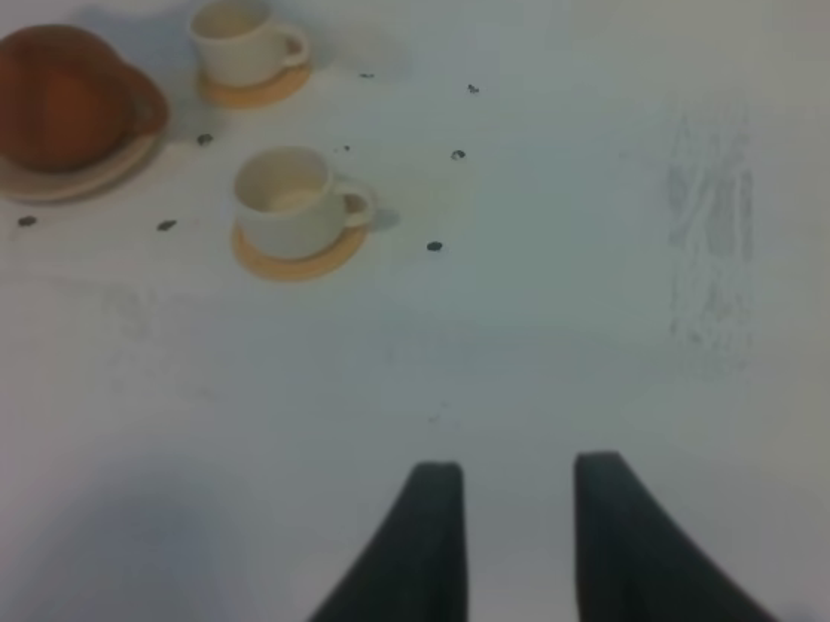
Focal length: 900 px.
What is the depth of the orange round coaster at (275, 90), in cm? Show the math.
True size ≈ 6.7 cm
Edges: (198, 92), (303, 84)
Size in the image = √((303 - 198)² + (92 - 84)²) = 105 px
Depth = focal length · true size / size in the image = 900 · 6.7 / 105 = 57.4 cm
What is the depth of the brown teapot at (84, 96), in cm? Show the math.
True size ≈ 7.8 cm
Edges: (84, 30), (84, 165)
Size in the image = 165 - 30 = 135 px
Depth = focal length · true size / size in the image = 900 · 7.8 / 135 = 52.0 cm
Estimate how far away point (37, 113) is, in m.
0.497
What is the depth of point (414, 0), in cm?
63.8
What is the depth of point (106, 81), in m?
0.514
